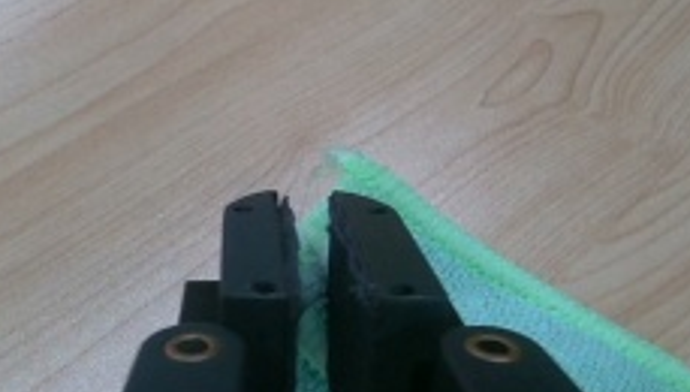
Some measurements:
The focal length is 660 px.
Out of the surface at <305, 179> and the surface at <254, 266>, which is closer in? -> Comparing the surface at <305, 179> and the surface at <254, 266>, the smaller distance from the camera belongs to the surface at <254, 266>.
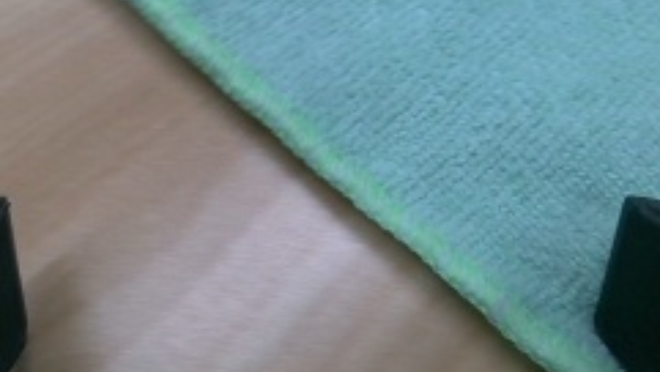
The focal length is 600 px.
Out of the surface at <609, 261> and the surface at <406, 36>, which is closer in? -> Comparing the surface at <609, 261> and the surface at <406, 36>, the smaller distance from the camera belongs to the surface at <609, 261>.
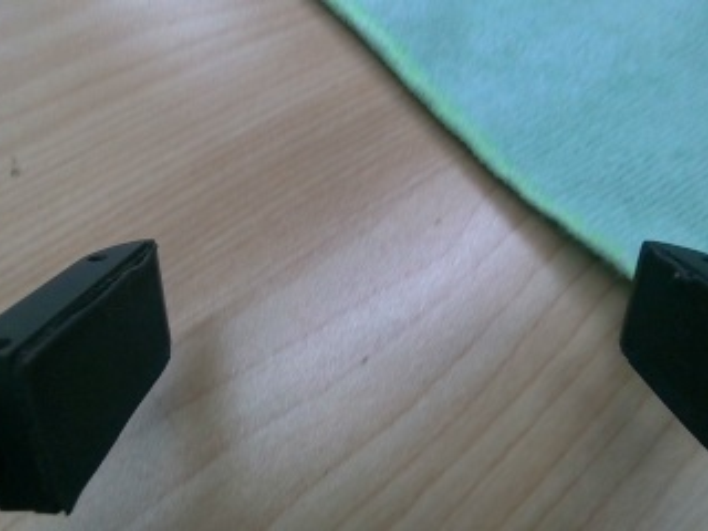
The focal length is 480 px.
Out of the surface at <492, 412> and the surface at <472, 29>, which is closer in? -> Comparing the surface at <492, 412> and the surface at <472, 29>, the smaller distance from the camera belongs to the surface at <492, 412>.
